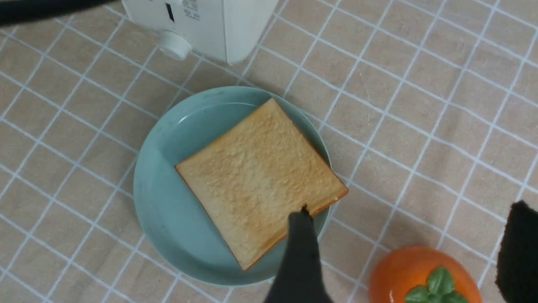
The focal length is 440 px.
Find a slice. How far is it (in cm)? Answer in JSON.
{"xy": [258, 174], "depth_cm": 40.4}
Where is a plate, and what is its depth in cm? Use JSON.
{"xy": [182, 233], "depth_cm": 41.8}
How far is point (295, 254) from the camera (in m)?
0.093
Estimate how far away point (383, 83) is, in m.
0.449
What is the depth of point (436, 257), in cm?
35.5
